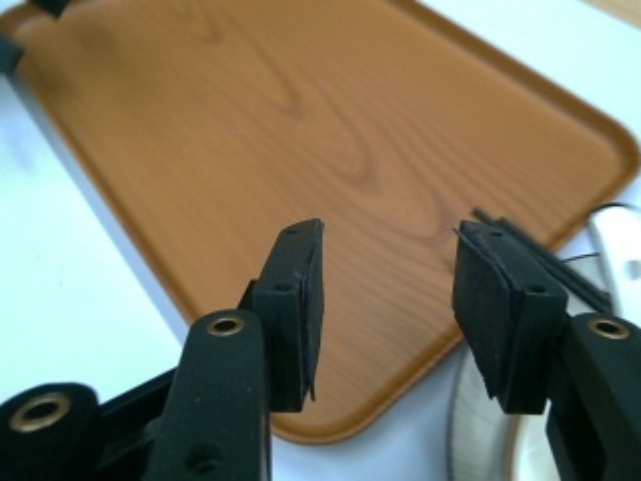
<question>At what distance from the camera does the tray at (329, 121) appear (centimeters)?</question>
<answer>27.0</answer>
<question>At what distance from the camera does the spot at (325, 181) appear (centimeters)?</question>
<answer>24.5</answer>
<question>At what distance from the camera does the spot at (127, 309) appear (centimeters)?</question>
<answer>20.8</answer>
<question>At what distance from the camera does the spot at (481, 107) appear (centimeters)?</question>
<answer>27.5</answer>
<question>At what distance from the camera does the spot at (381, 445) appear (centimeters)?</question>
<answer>17.3</answer>
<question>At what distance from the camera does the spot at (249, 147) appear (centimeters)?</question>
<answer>26.1</answer>
